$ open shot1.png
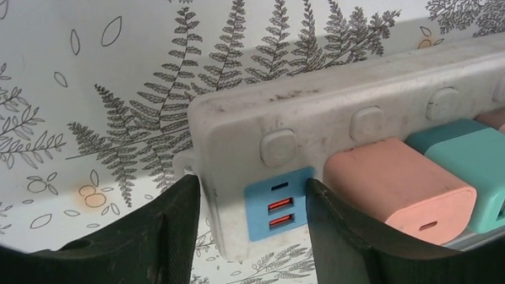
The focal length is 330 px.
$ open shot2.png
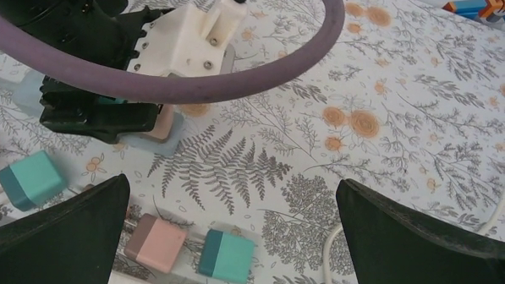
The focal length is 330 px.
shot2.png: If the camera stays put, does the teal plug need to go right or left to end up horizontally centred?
right
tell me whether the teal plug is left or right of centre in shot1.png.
right
